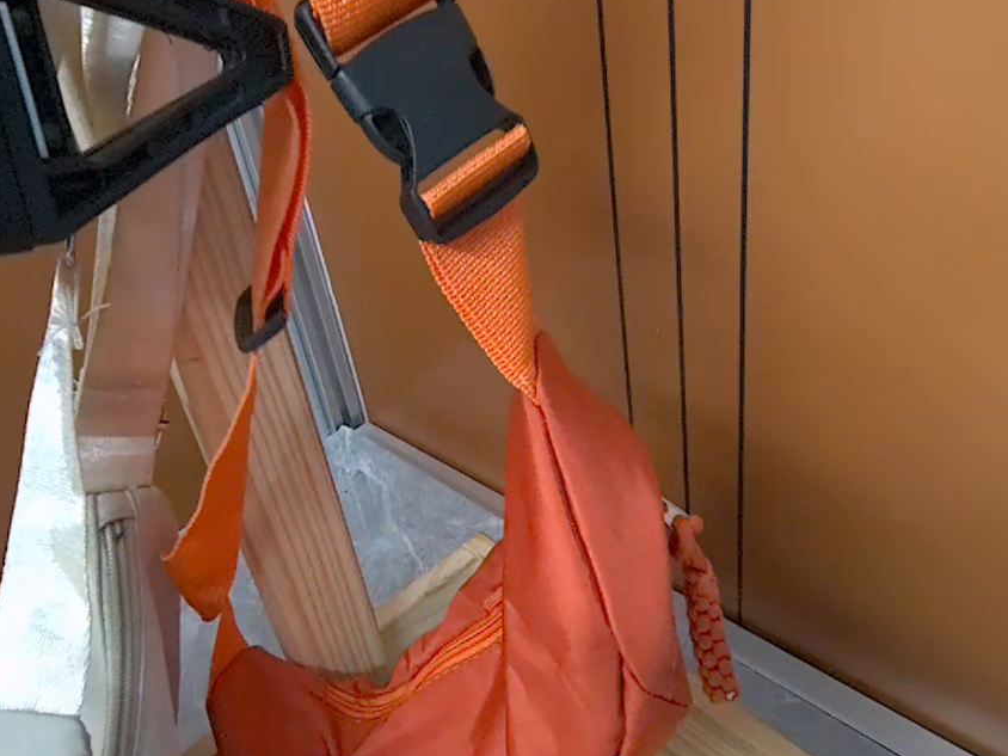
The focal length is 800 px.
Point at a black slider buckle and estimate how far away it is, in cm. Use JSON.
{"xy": [413, 86], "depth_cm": 20.5}
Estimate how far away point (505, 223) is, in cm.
22.8
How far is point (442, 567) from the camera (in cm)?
47.7
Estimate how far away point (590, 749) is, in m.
0.24
